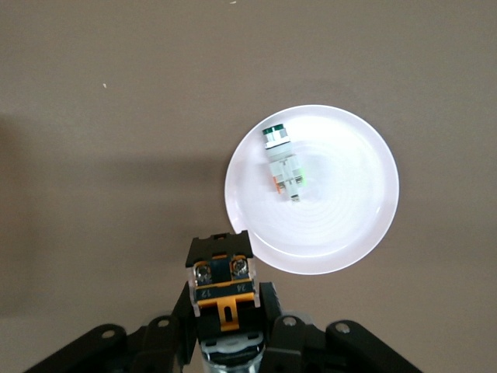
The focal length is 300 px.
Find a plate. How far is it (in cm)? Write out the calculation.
Pixel: (318, 235)
Edge pixels: (251, 129), (371, 249)
Apparent size = √((371 - 251)² + (249 - 129)²) = 170 px
True size ≈ 18.5 cm
Depth = focal length · true size / apparent size = 300 · 18.5 / 170 = 32.6 cm
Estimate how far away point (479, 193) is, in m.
0.33
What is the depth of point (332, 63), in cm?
31.7
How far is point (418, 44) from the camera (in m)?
0.31
